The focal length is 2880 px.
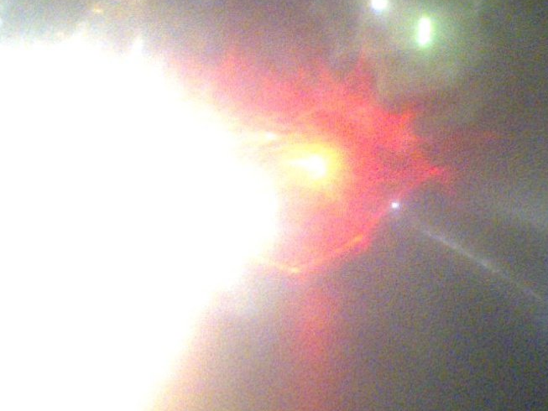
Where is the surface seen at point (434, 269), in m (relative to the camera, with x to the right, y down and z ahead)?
(1.60, 0.64, 28.78)

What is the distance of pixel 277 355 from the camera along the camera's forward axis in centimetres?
2892

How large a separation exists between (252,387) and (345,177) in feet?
7.52

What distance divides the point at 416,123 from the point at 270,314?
94.9 inches

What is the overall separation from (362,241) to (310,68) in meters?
1.81

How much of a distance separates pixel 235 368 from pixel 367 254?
175cm

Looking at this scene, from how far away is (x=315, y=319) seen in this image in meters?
28.9

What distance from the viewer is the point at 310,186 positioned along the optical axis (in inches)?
1138

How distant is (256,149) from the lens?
94.9 ft

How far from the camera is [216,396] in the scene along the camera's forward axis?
2888cm

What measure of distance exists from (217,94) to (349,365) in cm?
302

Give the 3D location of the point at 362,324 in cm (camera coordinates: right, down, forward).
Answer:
(90, 119, 2906)

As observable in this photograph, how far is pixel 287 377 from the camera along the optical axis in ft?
94.3

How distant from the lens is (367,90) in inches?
1139

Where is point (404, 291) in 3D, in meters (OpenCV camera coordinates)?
(1.31, 0.86, 28.92)

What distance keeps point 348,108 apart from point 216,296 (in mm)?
2295

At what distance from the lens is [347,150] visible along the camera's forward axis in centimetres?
2887

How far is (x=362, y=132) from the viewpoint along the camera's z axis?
94.7 feet
